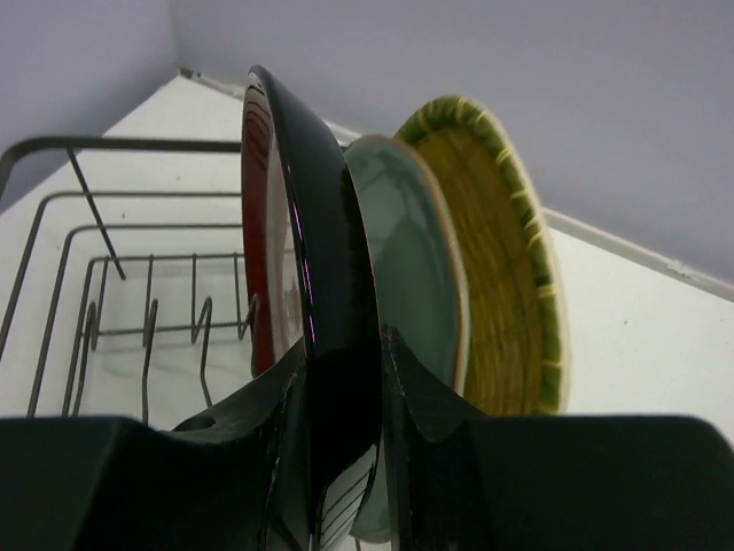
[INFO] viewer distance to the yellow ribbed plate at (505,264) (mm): 163
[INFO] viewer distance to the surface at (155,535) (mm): 43
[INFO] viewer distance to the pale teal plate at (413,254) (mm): 180
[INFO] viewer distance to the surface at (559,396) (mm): 138
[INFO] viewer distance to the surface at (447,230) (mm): 164
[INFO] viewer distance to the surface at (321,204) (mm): 122
